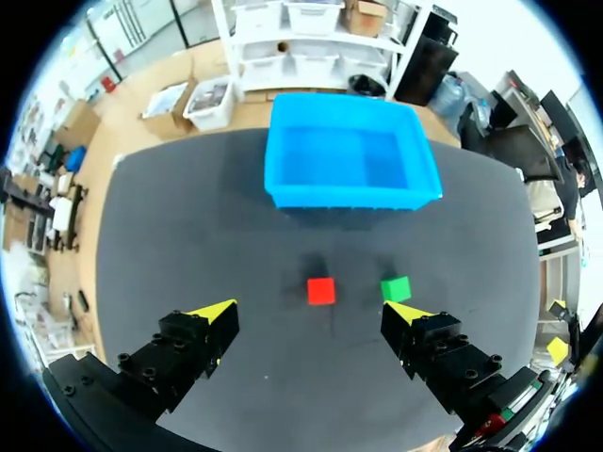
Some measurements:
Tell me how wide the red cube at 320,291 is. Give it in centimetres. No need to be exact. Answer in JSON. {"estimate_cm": 3}
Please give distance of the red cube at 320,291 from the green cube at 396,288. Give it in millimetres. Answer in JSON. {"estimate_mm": 99}
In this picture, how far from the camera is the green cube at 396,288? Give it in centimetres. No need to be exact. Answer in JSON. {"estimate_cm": 23}
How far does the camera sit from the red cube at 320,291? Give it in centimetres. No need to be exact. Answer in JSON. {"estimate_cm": 23}
